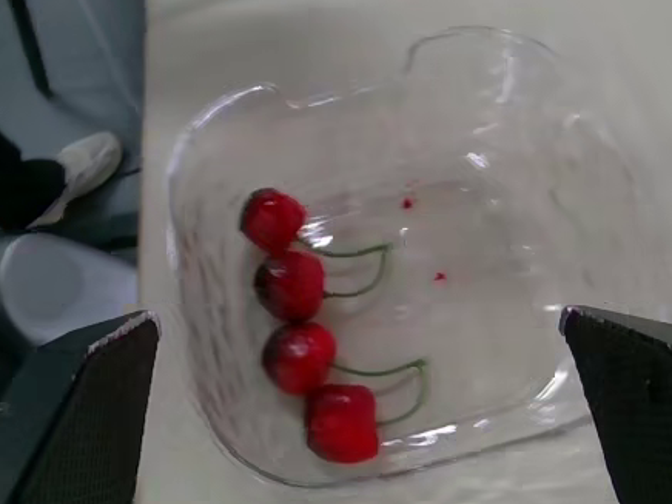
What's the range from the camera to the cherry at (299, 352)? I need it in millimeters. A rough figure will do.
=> Along the camera's viewing axis, the cherry at (299, 352) is 239 millimeters out.
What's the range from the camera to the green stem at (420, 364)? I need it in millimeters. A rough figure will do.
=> Along the camera's viewing axis, the green stem at (420, 364) is 252 millimeters out.
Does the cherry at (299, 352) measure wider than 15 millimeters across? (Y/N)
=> Y
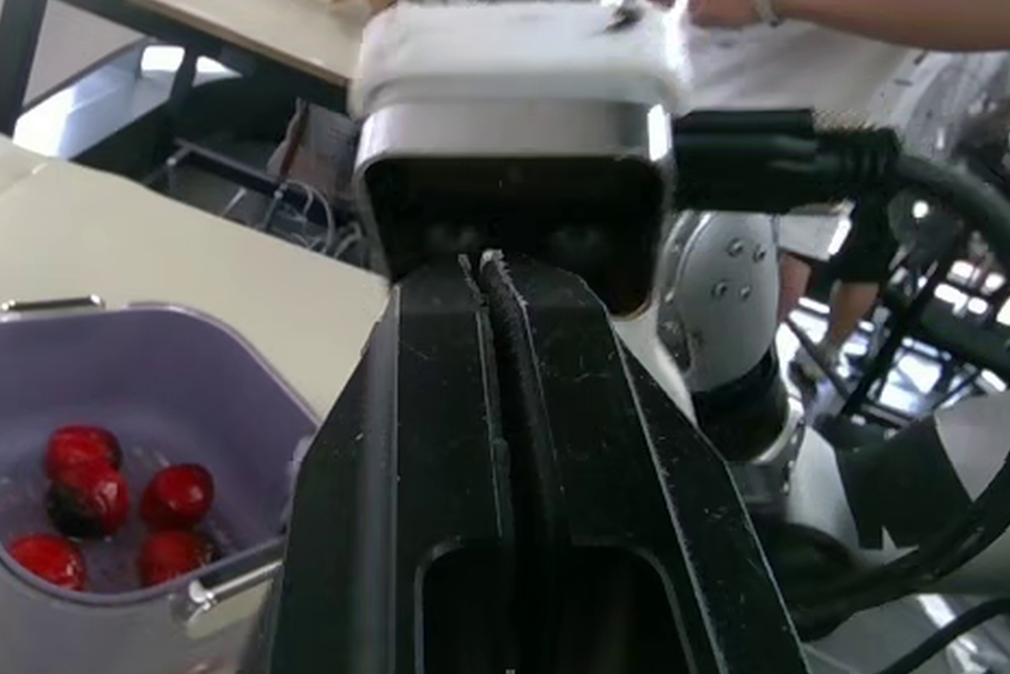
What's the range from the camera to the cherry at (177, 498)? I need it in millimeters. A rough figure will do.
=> Along the camera's viewing axis, the cherry at (177, 498) is 352 millimeters out.
